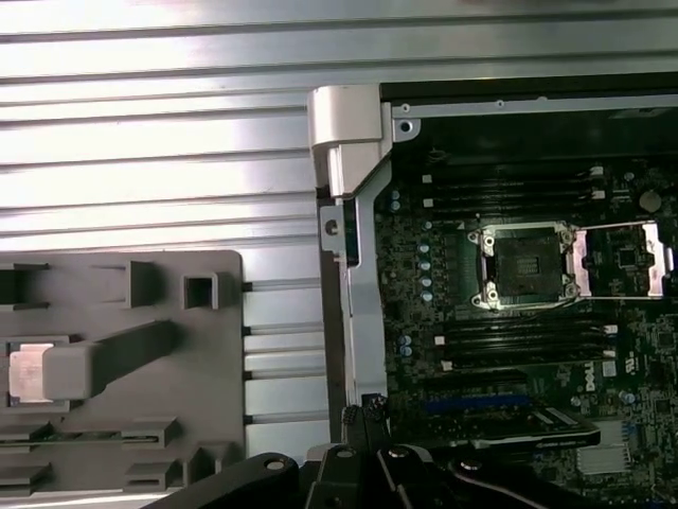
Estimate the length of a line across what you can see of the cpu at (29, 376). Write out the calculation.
True span ≈ 5.0 cm
Endpoints: (28, 402), (32, 343)
Span in the image = √((32 − 28)² + (402 − 343)²) = 59 px
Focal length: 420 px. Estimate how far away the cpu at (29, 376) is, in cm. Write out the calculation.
Distance = focal length × true span ÷ span in the image = 420 × 5.0 ÷ 59 = 35.6 cm
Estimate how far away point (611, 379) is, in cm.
36.6
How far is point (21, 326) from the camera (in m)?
0.369
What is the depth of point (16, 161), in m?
0.379
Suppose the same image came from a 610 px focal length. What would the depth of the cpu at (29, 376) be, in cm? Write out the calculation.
Distance = focal length × true span ÷ span in the image = 610 × 5.0 ÷ 59 = 51.7 cm
